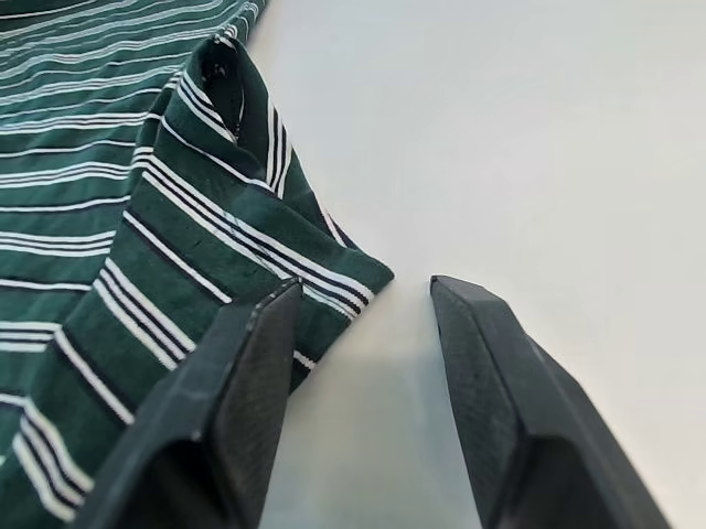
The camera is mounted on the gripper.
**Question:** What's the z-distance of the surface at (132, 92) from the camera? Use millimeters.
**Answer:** about 164mm

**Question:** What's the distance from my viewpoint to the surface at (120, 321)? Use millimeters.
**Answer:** about 99mm

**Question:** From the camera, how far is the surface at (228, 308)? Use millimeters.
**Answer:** about 72mm

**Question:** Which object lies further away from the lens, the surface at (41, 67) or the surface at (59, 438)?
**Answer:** the surface at (41, 67)

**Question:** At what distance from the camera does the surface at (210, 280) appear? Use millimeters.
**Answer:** about 106mm

